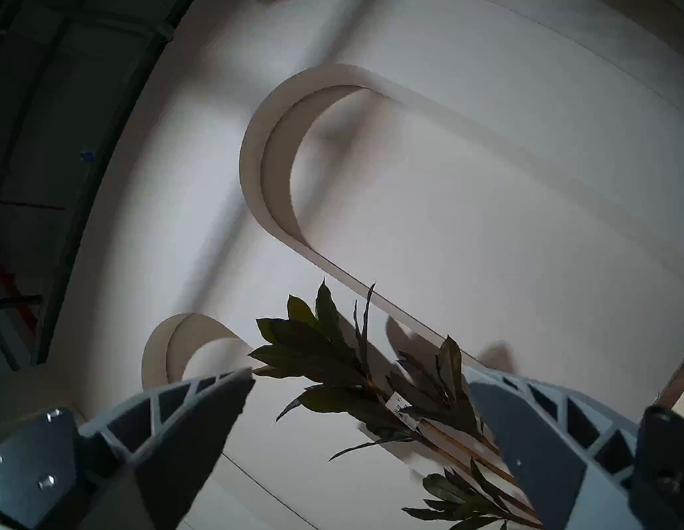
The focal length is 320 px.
point (x=205, y=154) camera range:
1.53 m
true distance point (x=524, y=283) to point (x=100, y=32):
2.54 m
measured depth of point (x=523, y=330):
1.26 m
line length point (x=205, y=154) to point (x=523, y=330):
1.65 m
farther one between point (x=524, y=283) and point (x=193, y=280):
Point (x=193, y=280)
point (x=277, y=267) depth value:
1.40 m
direct distance point (x=277, y=267)–point (x=193, y=280):
0.46 m
point (x=102, y=273) camera distance:
1.77 m
